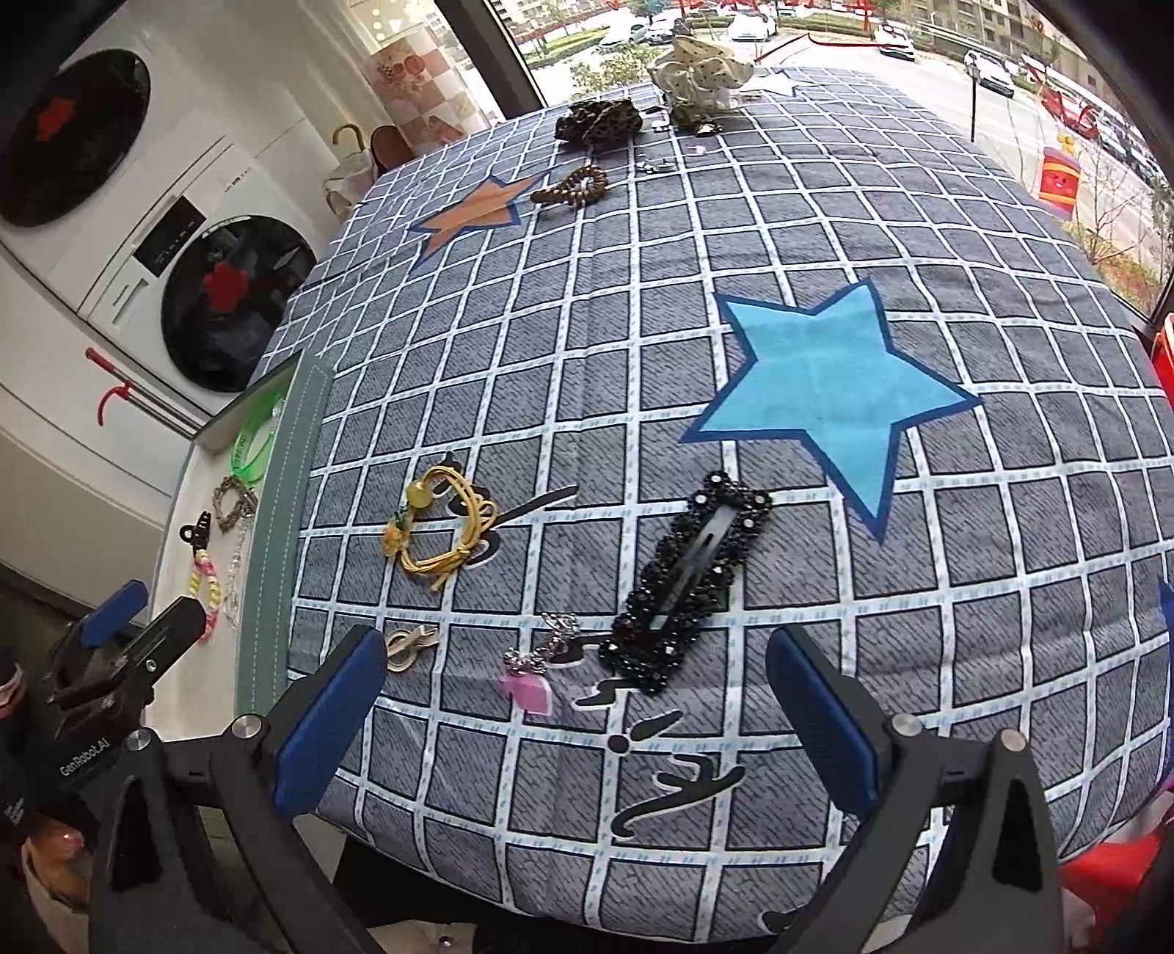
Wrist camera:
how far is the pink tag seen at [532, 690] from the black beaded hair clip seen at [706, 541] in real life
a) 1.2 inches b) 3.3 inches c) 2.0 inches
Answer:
b
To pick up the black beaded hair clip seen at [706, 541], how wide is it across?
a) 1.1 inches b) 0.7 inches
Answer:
a
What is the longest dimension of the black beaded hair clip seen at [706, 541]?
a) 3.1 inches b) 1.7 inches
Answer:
a
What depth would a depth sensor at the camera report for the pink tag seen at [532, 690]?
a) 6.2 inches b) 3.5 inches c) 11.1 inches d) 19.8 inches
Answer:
a
